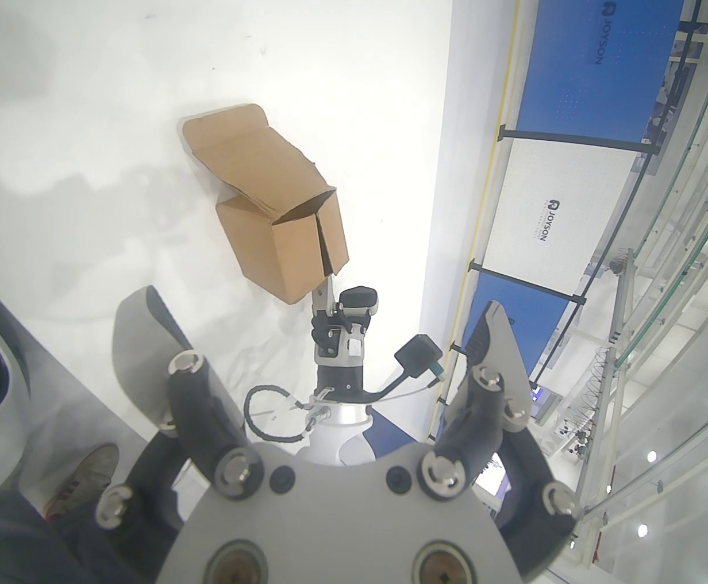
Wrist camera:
How far off is the spot at x=306, y=218 from whoever took this picture, in metres? Round it. Reply in plain English. -> The spot at x=306, y=218 sits about 0.2m away.
How far off is the spot at x=451, y=258 from whoever took this picture, in metres? Round it. Reply in plain English. -> The spot at x=451, y=258 sits about 2.9m away.
How far off is the spot at x=590, y=166 from whoever took this picture, in metres? Round it. Reply in plain English. -> The spot at x=590, y=166 sits about 2.2m away.
How far off is the spot at x=646, y=364 from whoever took this picture, in metres? Round it. Reply in plain English. -> The spot at x=646, y=364 sits about 5.1m away.
How far off is the spot at x=622, y=459 from whoever took this picture, in metres? Round it. Reply in plain English. -> The spot at x=622, y=459 sits about 4.9m away.
How far off is the spot at x=407, y=148 from whoever took this picture, in metres? Round it. Reply in plain English. -> The spot at x=407, y=148 sits about 0.4m away.
What distance separates the spot at x=451, y=258 from the spot at x=622, y=459, in metres? Round it. Reply in plain English. -> Around 5.8m.
